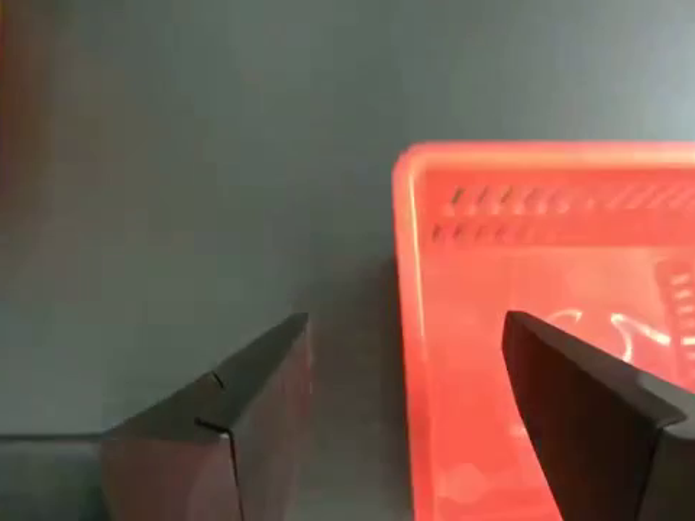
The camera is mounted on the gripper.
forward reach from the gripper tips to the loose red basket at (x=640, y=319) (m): 0.06
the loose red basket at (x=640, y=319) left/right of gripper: right
